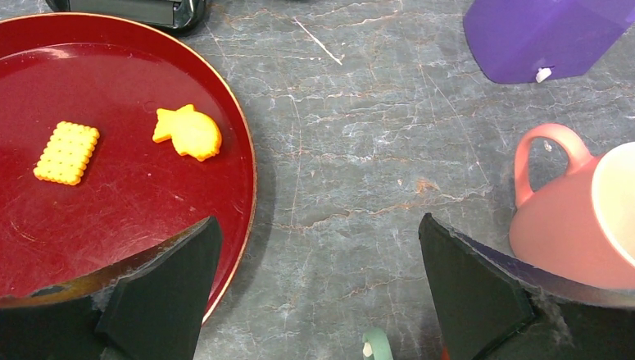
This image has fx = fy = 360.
| camera depth of pixel (38,220) | 26 centimetres |
| viewer distance to pixel (263,143) | 30 centimetres |
| camera range to pixel (569,34) | 28 centimetres |
